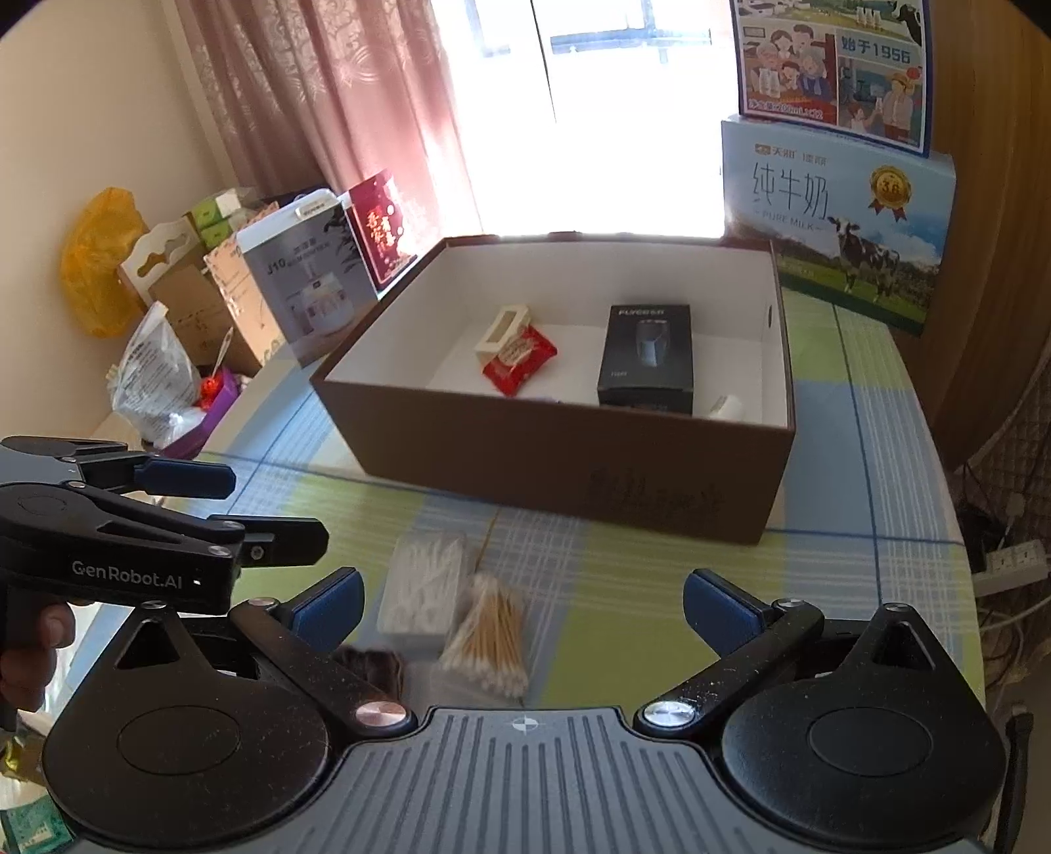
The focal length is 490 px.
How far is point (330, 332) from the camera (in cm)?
58.9
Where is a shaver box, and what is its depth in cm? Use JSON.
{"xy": [648, 357], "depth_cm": 40.5}
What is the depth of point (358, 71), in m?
1.145
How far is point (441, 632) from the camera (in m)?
0.298
